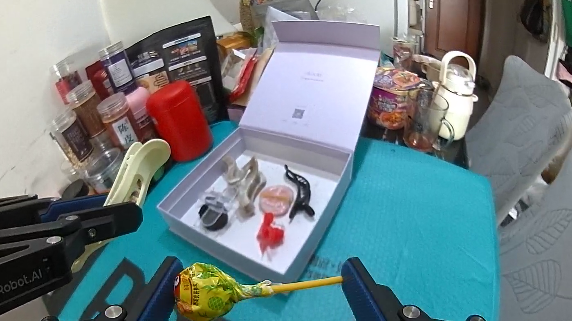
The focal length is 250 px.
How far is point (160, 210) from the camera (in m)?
0.356
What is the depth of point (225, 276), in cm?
10.1
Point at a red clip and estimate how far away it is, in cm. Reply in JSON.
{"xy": [271, 234], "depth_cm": 33.5}
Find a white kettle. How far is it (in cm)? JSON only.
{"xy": [455, 87], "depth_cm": 35.9}
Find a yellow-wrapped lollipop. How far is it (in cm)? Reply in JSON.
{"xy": [207, 293], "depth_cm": 9.2}
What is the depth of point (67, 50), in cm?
36.3
